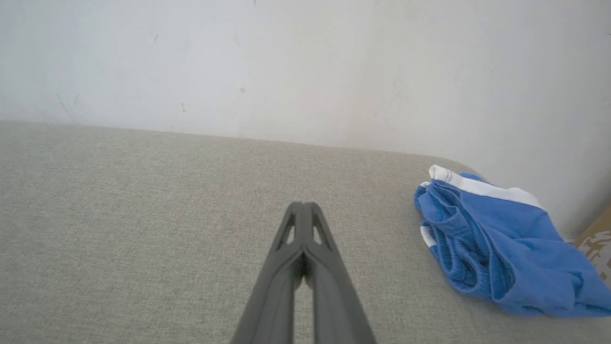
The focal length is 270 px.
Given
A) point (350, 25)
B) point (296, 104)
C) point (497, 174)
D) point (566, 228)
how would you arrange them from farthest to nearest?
point (566, 228), point (497, 174), point (296, 104), point (350, 25)

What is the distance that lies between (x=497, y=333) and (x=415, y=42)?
0.445m

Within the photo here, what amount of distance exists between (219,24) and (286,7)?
12.1 cm

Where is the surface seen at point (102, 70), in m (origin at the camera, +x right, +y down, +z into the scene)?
(-0.397, -0.198, 0.507)

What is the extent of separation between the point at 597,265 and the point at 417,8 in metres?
0.724

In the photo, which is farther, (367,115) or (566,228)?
(566,228)

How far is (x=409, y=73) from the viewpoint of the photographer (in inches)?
19.53

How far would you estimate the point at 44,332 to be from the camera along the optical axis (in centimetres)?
16.2

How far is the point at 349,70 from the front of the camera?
1.625ft

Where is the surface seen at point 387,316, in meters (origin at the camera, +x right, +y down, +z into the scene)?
(0.062, 0.109, 0.198)

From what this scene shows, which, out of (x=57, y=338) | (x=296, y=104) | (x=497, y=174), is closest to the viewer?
(x=57, y=338)

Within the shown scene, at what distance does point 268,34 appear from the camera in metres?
0.464

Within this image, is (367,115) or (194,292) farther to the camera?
(367,115)

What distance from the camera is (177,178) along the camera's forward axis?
12.12 inches

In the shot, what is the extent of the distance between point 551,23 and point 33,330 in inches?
29.76

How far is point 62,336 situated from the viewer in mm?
161

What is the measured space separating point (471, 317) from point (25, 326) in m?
0.320

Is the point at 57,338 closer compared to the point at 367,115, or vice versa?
the point at 57,338

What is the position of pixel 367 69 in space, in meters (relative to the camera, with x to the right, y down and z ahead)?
(0.115, -0.190, 0.493)

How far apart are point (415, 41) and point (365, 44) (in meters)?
0.086

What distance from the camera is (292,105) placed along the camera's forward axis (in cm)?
53.7

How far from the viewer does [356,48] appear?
1.554 feet

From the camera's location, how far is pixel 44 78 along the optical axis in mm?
519
